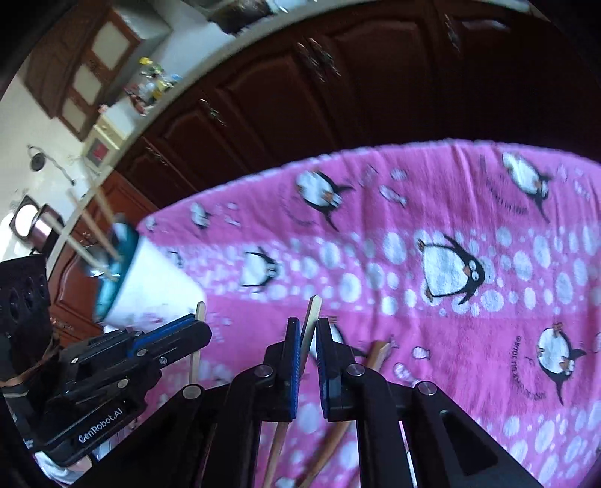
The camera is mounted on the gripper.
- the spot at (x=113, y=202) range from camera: 91.6cm.
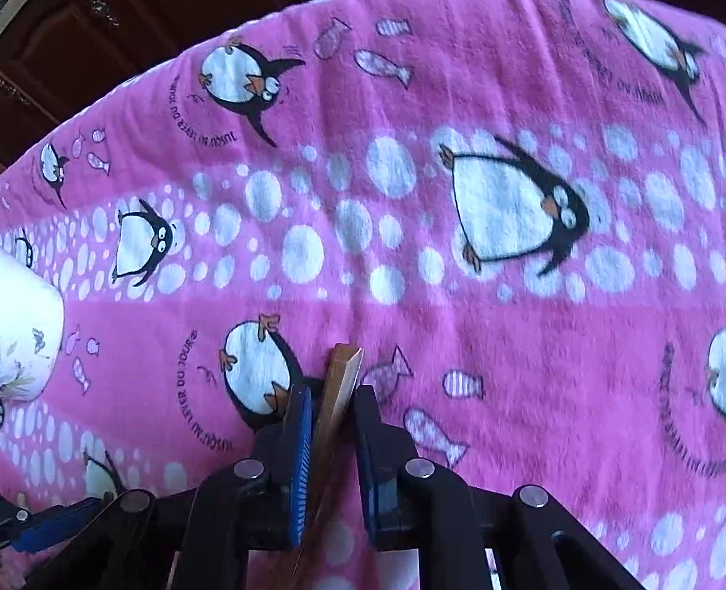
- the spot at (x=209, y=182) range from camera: 16.8cm.
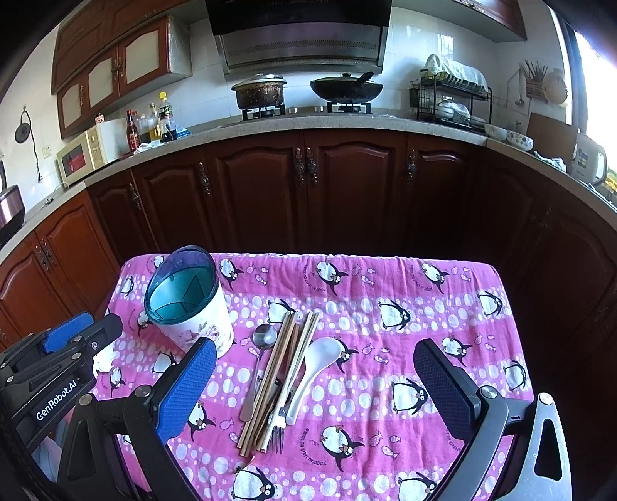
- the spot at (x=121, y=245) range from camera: 102.8cm.
